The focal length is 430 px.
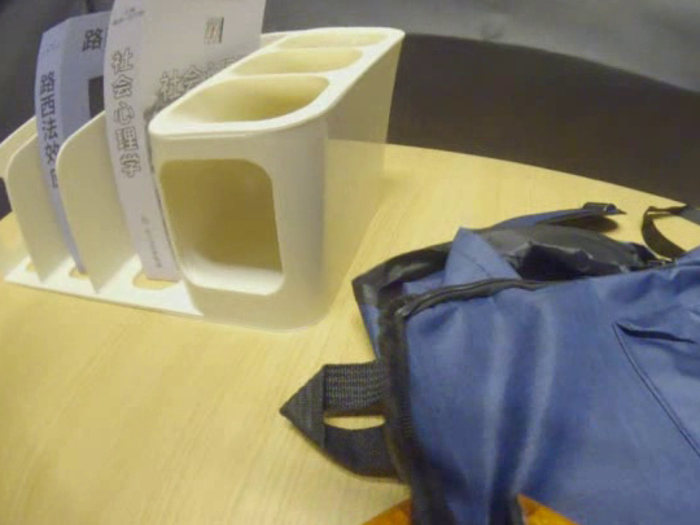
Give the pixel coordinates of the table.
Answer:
(71, 469)

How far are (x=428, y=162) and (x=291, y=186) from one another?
377 millimetres

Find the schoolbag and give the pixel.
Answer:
(668, 418)

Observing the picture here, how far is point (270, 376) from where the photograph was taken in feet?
0.83

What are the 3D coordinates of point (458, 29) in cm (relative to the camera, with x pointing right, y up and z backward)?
(11.5, 37.6, -50.3)

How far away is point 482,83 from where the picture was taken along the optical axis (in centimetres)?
53.3

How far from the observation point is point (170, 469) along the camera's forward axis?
0.20m

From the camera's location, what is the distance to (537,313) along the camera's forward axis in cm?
22.0

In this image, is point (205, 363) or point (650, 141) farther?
point (650, 141)

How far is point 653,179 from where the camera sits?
50.8 centimetres

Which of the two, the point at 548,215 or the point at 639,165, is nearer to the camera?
the point at 548,215

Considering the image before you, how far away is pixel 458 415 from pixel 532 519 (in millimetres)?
77

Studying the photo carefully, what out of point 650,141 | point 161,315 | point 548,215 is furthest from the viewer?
point 650,141

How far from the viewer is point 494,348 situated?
0.674 ft

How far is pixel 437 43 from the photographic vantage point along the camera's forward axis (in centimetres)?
52.4

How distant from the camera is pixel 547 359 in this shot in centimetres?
19.4

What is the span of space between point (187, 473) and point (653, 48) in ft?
2.25

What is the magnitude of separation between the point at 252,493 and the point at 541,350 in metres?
0.17

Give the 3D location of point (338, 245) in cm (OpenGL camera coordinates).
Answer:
(-0.8, 1.4, -31.3)
